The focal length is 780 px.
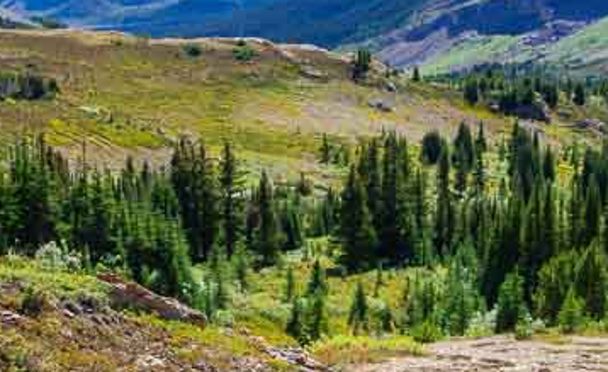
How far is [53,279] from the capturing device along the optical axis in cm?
2595

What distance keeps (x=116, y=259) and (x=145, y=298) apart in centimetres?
4390

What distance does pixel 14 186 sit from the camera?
75511 mm

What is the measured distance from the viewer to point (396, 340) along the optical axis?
49.4 metres

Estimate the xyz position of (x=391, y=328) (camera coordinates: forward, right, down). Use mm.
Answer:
(70357, 7988, 13082)

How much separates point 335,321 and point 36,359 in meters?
51.5

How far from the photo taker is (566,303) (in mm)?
59580

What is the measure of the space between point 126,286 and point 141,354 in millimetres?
4618

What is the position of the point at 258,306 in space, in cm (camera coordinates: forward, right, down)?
(6708, -386, 1051)

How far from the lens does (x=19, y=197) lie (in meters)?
74.6

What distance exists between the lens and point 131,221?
2872 inches

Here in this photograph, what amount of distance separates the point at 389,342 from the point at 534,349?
8.60 m

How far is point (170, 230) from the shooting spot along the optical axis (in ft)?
232

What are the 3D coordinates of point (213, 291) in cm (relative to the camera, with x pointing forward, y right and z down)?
(6110, -711, 836)

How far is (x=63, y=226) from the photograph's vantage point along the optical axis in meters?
75.1

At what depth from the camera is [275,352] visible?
95.8 feet

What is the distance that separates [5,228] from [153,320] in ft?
169
